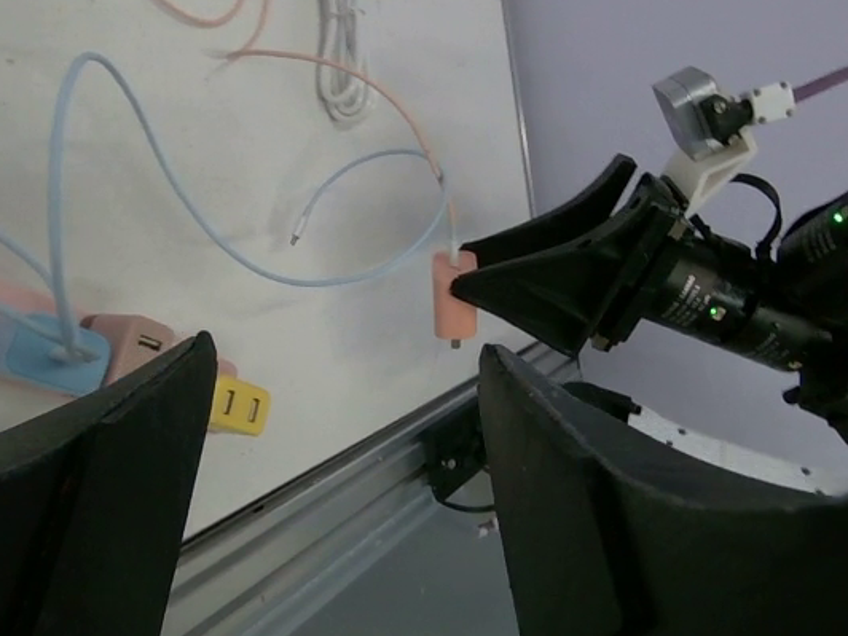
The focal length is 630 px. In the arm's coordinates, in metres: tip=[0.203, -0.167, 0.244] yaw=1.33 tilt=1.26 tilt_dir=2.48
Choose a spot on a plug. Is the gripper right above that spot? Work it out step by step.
Plug: pixel (239, 410)
Spot straight below the gripper: (34, 364)
Offset right in the picture ≈ 0.106 m
Offset up in the picture ≈ -0.019 m
Picture right, in the arm's axes = (cos(yaw), sin(yaw)) = (cos(1.33), sin(1.33)) = (0.238, 0.971)
Picture up, in the arm's axes = (-sin(yaw), cos(yaw)) = (-0.971, 0.238)
Move = offset right * picture right + offset up * picture up = 0.106 * (0.238, 0.971) + (-0.019) * (-0.971, 0.238) = (0.044, 0.098) m
Goal = tip + move = (0.203, -0.167) + (0.044, 0.098) = (0.247, -0.069) m
Length of the move = sqrt(0.044^2 + 0.098^2) = 0.107 m
Lined up (within 0.02 m)? 0.107 >= 0.02, so no
